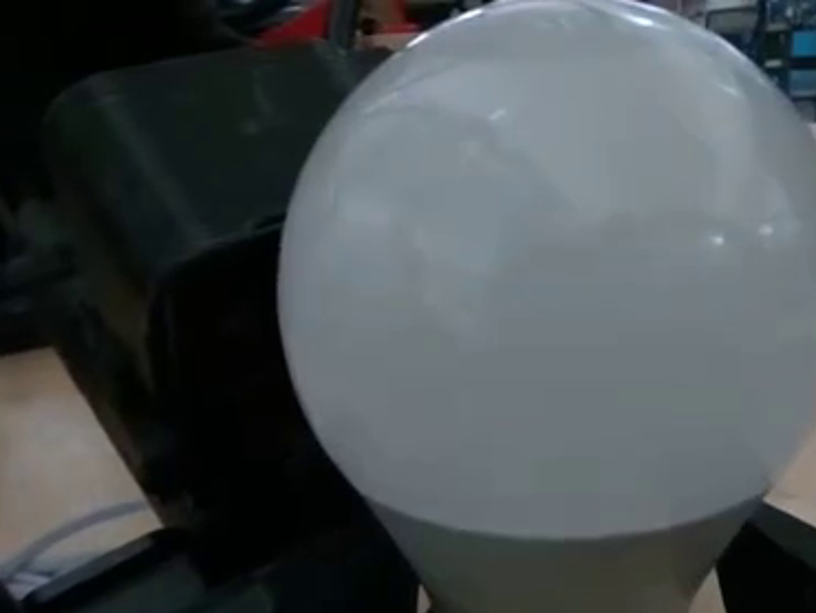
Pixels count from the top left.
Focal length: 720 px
### Am I, at my fingertips, closer than 4 centimeters to the bulb at (x=565, y=267)? (Y/N)
N.

